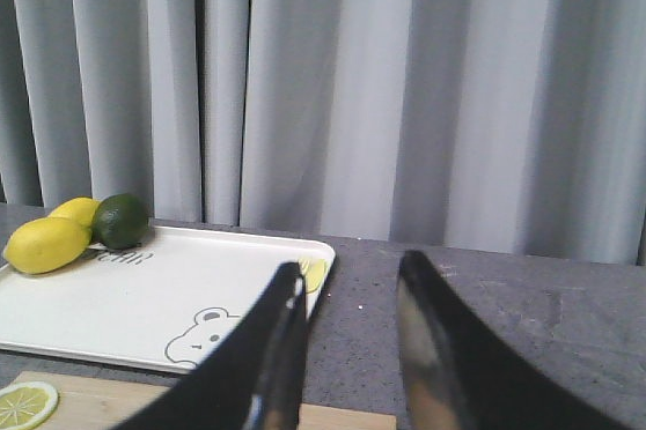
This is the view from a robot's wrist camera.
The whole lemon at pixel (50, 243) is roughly 6.3 cm across.
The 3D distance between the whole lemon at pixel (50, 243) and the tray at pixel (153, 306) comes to 15.1 cm.
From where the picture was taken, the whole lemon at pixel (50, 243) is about 65.6 cm away.
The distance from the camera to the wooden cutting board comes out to 46.0 cm.
